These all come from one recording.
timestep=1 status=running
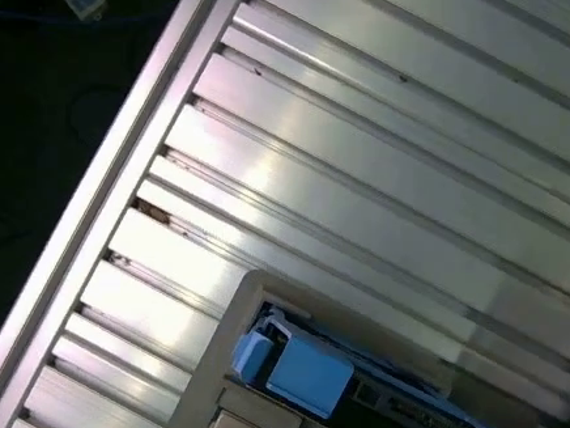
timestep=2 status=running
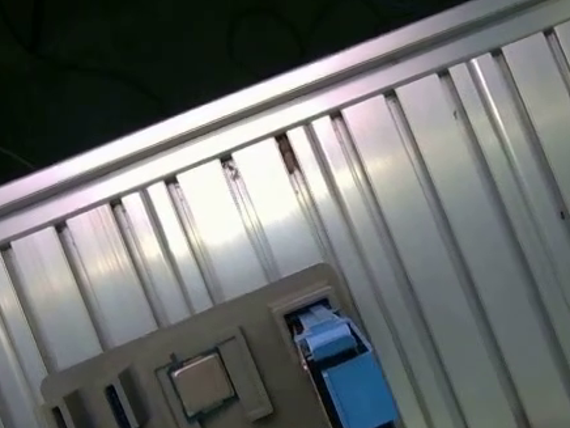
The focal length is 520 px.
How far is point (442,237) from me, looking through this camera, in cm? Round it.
35
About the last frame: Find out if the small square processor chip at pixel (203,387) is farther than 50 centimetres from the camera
No.
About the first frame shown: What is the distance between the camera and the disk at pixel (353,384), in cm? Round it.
19
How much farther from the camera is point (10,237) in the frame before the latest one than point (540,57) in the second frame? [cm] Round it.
79
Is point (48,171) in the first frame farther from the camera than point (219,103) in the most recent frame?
Yes.
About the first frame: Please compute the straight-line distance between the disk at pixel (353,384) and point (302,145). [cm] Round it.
20
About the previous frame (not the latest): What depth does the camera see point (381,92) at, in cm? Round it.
37
